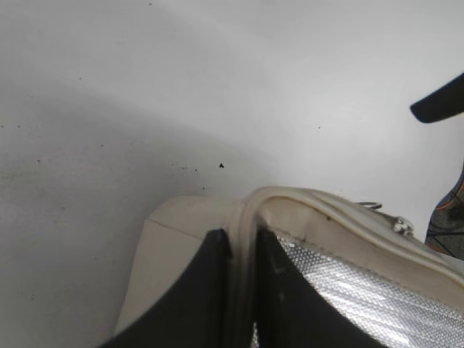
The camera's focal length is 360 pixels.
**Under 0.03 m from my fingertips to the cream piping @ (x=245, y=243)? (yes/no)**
Yes.

